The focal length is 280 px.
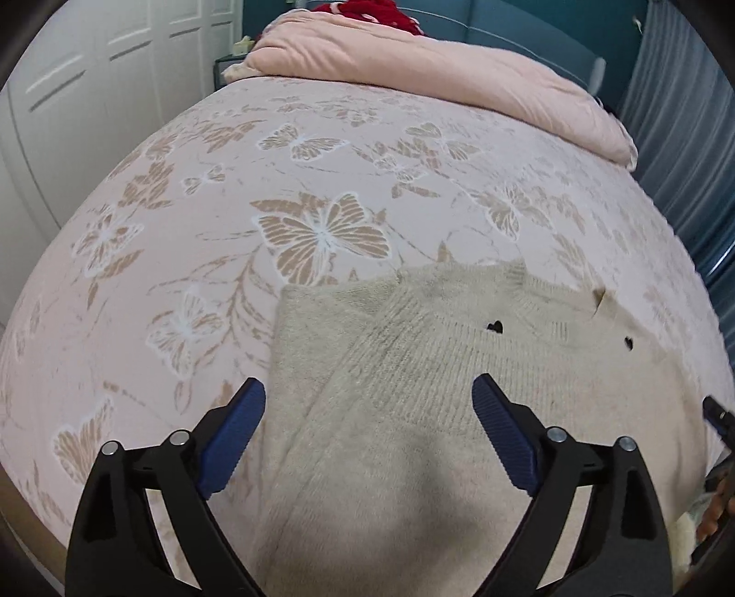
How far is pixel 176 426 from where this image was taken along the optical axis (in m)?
0.142

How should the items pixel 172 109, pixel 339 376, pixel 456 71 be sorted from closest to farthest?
pixel 339 376 < pixel 456 71 < pixel 172 109

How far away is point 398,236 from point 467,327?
11.6 cm

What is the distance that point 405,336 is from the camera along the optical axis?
20.1 centimetres

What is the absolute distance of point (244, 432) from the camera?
0.088 meters

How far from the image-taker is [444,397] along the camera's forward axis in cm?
17.7

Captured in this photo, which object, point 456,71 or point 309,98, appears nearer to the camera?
point 309,98

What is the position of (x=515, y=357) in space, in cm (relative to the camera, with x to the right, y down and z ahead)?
(12.0, 4.7, 20.3)

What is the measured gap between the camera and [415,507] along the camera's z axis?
0.442 ft

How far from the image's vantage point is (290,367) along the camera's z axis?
0.596 ft

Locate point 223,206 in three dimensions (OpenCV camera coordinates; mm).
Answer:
(-154, -99, 264)

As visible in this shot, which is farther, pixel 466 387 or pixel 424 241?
pixel 424 241

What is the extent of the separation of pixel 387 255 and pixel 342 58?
0.703 m

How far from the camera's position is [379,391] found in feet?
0.579

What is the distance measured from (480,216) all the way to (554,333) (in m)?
0.172

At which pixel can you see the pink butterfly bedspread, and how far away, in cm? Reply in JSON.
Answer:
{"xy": [230, 193], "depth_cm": 27.7}

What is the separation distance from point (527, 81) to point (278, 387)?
123.3 cm

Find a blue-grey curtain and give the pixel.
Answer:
[689,138]

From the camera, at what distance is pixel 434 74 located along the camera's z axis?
1.966 feet

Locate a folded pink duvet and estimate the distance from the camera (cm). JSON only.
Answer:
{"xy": [437, 78], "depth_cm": 60.9}

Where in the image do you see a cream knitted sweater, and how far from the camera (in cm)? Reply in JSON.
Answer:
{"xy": [414, 331], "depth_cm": 20.4}
